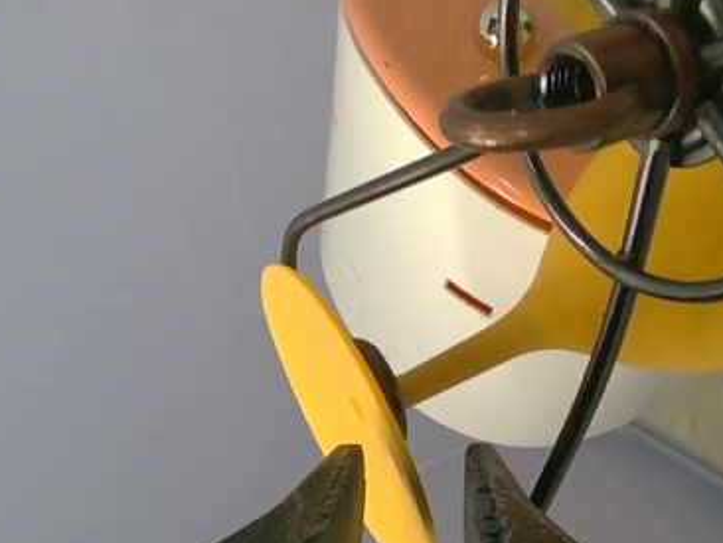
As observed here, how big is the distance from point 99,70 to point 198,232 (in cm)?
11.9

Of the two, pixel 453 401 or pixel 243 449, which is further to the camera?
pixel 243 449

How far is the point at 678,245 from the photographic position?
17.0cm

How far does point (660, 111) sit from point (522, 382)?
0.26 metres

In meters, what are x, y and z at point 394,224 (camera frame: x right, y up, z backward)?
(0.014, 0.019, -0.318)

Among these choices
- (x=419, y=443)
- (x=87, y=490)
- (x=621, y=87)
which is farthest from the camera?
(x=419, y=443)

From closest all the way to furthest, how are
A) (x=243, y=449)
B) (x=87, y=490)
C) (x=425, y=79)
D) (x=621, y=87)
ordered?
(x=621, y=87) → (x=425, y=79) → (x=87, y=490) → (x=243, y=449)

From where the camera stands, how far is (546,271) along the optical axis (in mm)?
179

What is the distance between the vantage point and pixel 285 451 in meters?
0.64

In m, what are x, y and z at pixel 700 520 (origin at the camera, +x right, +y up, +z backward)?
(0.267, -0.196, -0.567)

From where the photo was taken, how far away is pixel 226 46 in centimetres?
53.3

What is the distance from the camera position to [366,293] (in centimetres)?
37.4

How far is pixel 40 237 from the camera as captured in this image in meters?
0.52

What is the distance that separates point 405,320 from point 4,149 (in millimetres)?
289

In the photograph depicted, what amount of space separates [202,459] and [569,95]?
1.856 feet

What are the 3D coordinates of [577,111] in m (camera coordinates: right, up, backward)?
(0.022, 0.016, -0.077)

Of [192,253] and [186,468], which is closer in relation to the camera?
[192,253]

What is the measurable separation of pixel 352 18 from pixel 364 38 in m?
0.01

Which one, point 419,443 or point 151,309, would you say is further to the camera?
point 419,443

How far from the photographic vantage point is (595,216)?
183mm

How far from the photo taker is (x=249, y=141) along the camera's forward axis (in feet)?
1.82

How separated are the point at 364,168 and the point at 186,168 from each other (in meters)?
0.25

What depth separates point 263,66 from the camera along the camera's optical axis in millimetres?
546
